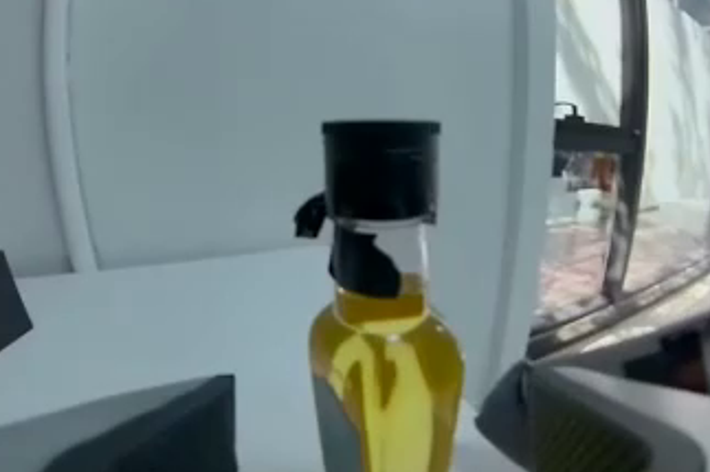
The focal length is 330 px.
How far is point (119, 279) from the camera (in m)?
0.422
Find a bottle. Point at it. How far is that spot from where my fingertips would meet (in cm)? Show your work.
Where the fingertips would meet: at (394, 366), depth ≈ 11.0 cm
Bottle: at (387, 365), depth ≈ 8.8 cm
Forward = object depth - fingertip depth = 8.8 - 11.0 = -2.2 cm
Right of the fingertips ≈ -0.4 cm
Down from the fingertips ≈ -1.1 cm
Straight-line distance = sqrt(forward^2 + right^2 + down^2) = sqrt((-2.2)^2 + (-0.4)^2 + (-1.1)^2) = 2.5 cm
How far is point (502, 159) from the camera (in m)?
0.677
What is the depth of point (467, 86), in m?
0.614
